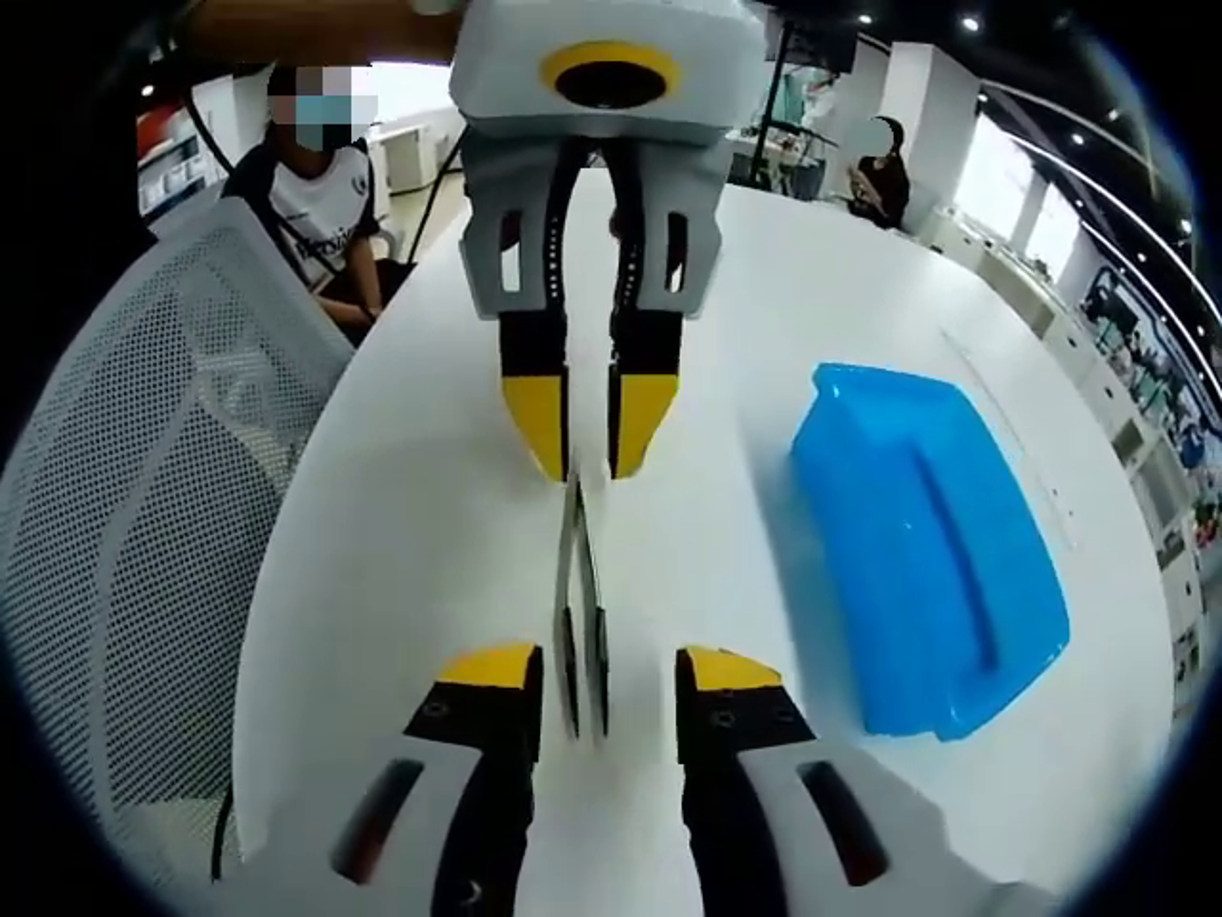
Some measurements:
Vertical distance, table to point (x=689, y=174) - 126 mm.
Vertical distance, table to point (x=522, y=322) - 79 mm.
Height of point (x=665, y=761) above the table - 0 mm.
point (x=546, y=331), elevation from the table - 77 mm.
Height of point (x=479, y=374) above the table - 0 mm.
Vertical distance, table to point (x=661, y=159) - 130 mm.
